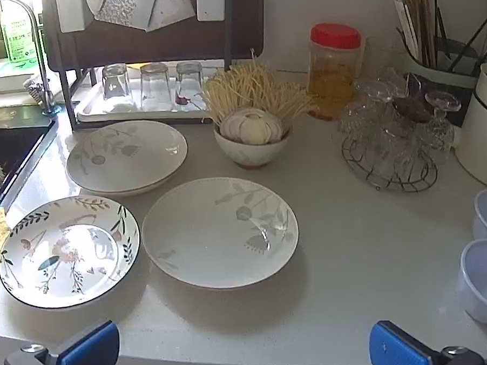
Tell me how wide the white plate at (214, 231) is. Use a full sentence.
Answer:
The white plate at (214, 231) is roughly 7.4 inches across.
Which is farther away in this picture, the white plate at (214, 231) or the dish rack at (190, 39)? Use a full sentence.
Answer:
When the white plate at (214, 231) and the dish rack at (190, 39) are compared by camera distance, the farther is the dish rack.
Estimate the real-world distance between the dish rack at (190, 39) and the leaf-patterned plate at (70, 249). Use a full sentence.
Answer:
The 3D distance between the dish rack at (190, 39) and the leaf-patterned plate at (70, 249) comes to 15.8 inches.
